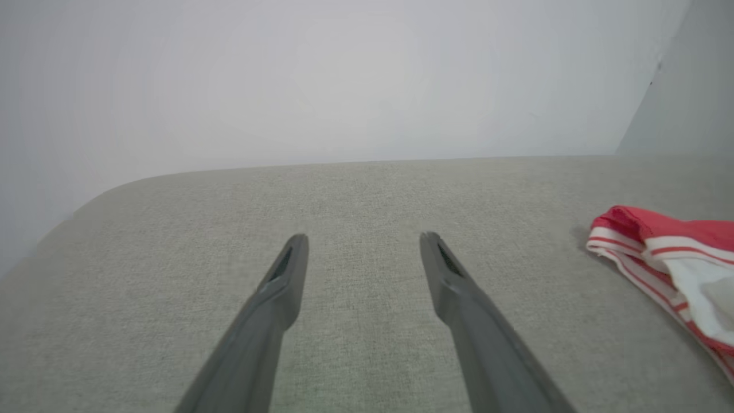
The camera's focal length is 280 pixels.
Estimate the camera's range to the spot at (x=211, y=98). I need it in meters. Maybe 0.465 meters.
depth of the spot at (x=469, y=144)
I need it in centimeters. 57.0 centimeters from the camera.
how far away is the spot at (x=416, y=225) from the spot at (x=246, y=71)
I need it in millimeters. Looks like 382 millimeters.
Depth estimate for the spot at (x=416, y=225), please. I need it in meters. 0.252 meters.
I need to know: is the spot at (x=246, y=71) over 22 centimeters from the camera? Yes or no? yes
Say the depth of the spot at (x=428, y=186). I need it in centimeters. Around 30.8 centimeters.
